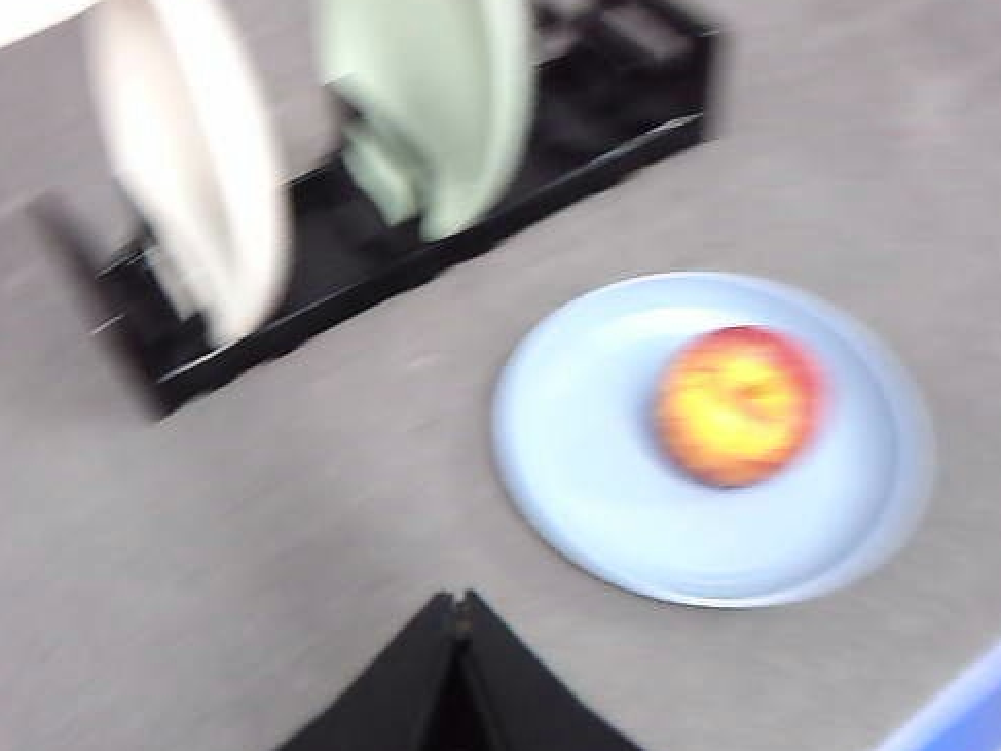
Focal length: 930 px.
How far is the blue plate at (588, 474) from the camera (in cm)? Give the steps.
True size ≈ 21.8 cm
Opposite edges: (494, 439), (932, 439)
Size in pixels = 932 - 494 = 438 px
Depth = focal length · true size / size in pixels = 930 · 21.8 / 438 = 46.3 cm
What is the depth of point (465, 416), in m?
0.505
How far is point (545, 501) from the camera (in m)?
0.463
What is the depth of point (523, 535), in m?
0.462
